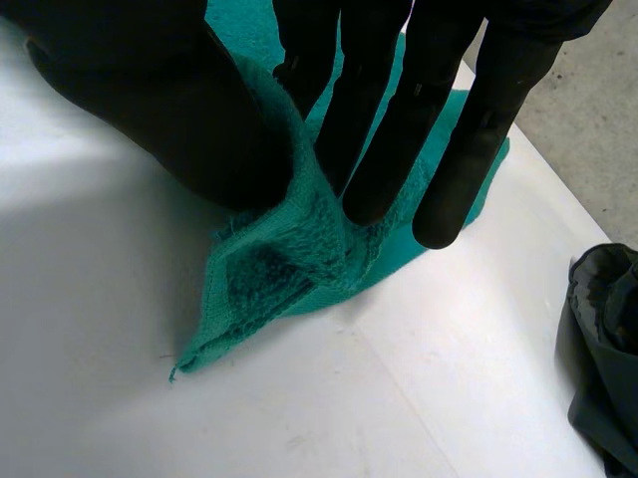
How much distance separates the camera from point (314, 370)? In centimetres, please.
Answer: around 13.2 cm
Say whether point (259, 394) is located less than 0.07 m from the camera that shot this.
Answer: nope
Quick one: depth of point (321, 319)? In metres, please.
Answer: around 0.144 m
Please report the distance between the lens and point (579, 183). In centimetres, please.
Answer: around 55.3 cm
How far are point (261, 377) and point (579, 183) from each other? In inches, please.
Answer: around 23.5 in
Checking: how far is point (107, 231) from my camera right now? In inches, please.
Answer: around 4.6 in
